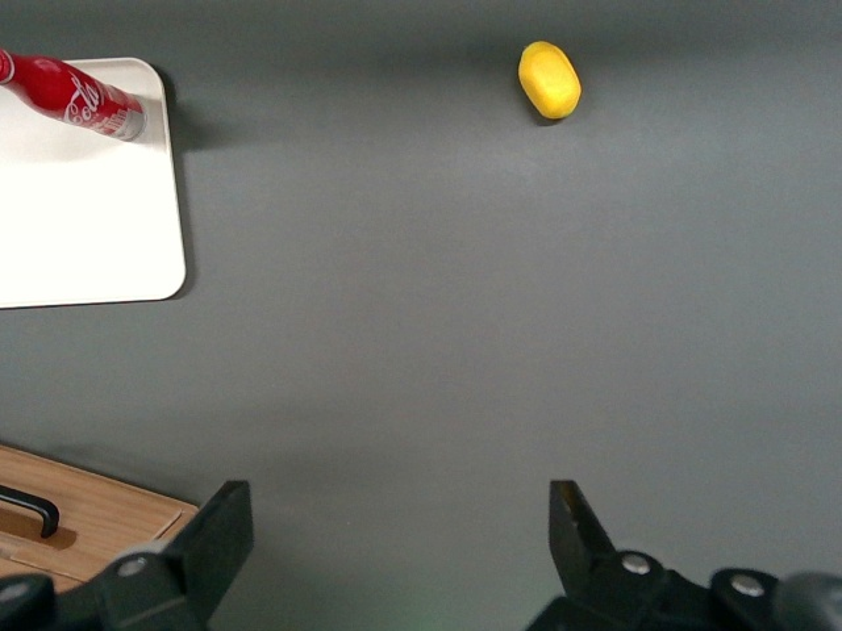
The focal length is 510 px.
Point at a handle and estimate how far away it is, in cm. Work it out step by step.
Position in the image: (48, 512)
Endpoints: (11, 487), (57, 529)
Size in the image = √((57 - 11)² + (529 - 487)²) = 62 px
Real size ≈ 6.1 cm
Distance from the camera = focal length × real size / size in the image = 510 × 6.1 / 62 = 50.2 cm
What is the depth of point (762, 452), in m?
0.644
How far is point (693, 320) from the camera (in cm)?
61.7
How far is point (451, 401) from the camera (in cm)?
62.6
